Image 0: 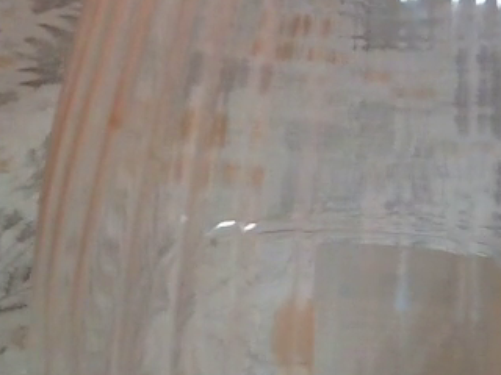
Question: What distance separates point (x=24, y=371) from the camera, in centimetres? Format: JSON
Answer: {"estimate_cm": 26.5}

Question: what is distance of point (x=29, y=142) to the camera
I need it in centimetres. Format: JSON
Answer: {"estimate_cm": 38.8}

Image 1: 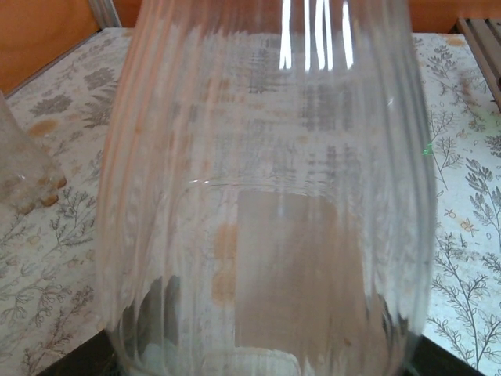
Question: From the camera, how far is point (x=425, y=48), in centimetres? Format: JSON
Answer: {"estimate_cm": 48.8}

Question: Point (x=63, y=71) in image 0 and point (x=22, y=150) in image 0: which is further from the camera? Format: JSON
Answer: {"estimate": "point (x=63, y=71) in image 0"}

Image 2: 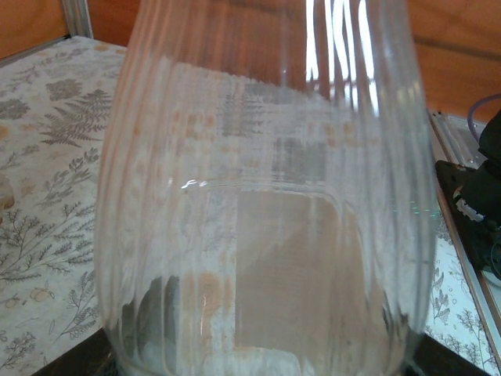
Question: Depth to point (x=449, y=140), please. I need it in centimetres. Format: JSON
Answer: {"estimate_cm": 54.9}

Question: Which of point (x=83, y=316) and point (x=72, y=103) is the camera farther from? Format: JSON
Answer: {"estimate": "point (x=72, y=103)"}

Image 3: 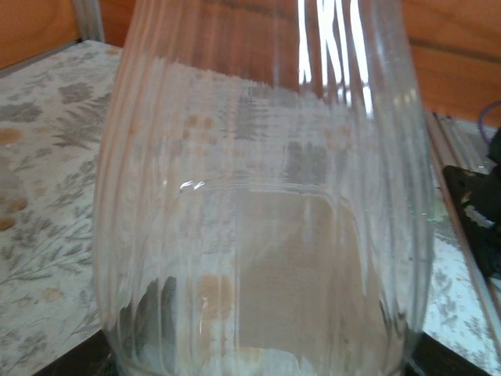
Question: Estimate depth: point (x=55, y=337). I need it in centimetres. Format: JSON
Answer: {"estimate_cm": 22.7}

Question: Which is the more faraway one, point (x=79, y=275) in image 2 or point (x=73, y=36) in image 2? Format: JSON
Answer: {"estimate": "point (x=73, y=36) in image 2"}

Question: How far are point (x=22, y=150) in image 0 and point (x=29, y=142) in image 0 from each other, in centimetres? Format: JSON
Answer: {"estimate_cm": 0.8}

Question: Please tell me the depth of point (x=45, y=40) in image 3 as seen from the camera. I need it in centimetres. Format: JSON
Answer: {"estimate_cm": 60.4}

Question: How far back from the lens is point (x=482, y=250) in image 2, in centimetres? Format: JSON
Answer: {"estimate_cm": 34.5}

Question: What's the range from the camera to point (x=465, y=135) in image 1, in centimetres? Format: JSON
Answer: {"estimate_cm": 34.0}

